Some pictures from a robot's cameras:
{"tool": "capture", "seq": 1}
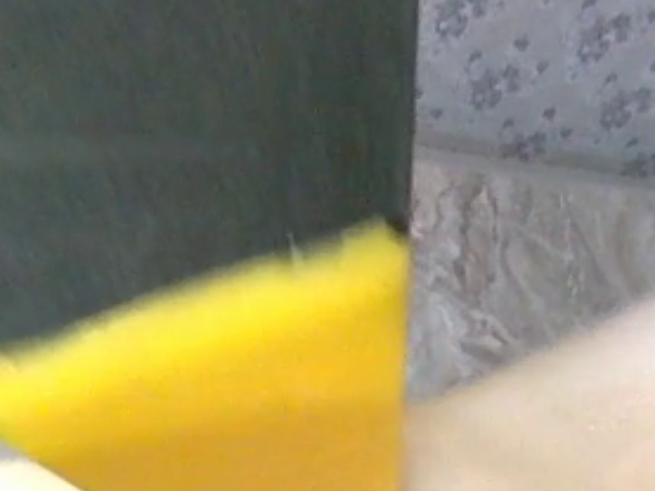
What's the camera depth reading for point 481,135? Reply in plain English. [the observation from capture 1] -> Point 481,135 sits about 791 mm away.
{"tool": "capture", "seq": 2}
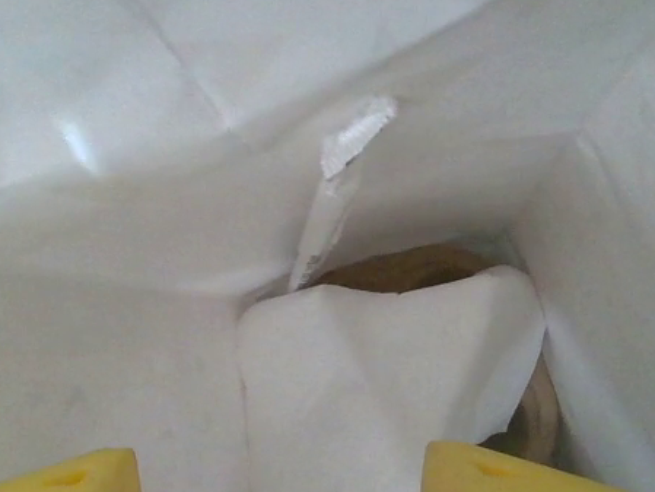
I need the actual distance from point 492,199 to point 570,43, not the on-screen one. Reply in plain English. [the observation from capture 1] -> 132 mm
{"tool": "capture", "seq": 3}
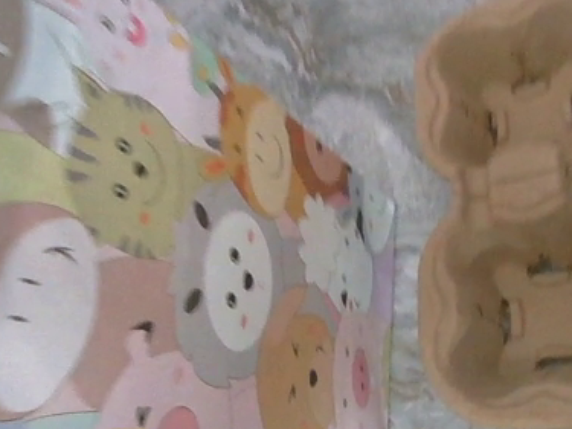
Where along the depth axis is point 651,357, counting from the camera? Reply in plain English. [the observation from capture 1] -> About 115 mm from the camera.
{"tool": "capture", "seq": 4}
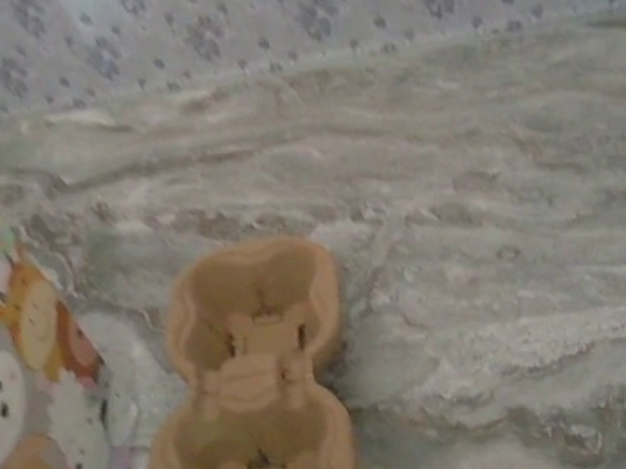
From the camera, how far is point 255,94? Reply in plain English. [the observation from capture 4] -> The camera is 685 mm from point 255,94.
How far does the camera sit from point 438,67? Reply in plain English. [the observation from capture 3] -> The camera is 313 mm from point 438,67.
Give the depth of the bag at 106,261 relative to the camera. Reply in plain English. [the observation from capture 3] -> 175 mm.
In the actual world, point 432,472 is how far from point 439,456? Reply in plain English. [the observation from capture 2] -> Just about 4 mm.
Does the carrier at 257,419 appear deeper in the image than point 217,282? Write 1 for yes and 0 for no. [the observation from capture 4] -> 0
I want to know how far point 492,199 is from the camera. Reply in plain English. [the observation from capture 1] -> Depth: 714 mm.
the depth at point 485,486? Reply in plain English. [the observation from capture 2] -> Its depth is about 75 mm.
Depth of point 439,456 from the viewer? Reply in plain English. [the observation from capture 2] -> Estimated at 87 mm.
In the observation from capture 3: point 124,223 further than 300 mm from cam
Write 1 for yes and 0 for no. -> 0
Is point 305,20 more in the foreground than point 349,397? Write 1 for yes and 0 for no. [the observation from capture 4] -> 0
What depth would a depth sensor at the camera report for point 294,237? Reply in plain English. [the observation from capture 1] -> Depth: 61 mm.
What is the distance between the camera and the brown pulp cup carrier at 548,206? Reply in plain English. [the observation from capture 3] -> Somewhere near 250 mm.
